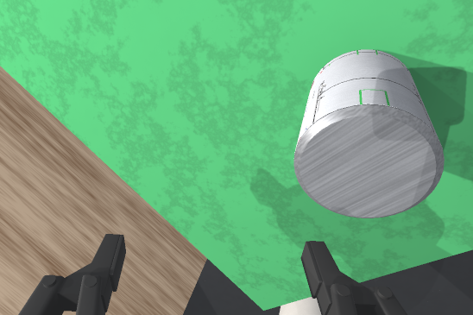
[request] What is the fingertip distance to the can? Use cm.
[reply] 9.7
[request] Which way to the spot at 469,1 from the tool tip, left or right?
[reply] right
[request] Looking down the gripper's axis, how far ahead of the tips is the spot at 471,172? Use cm.
[reply] 12.0
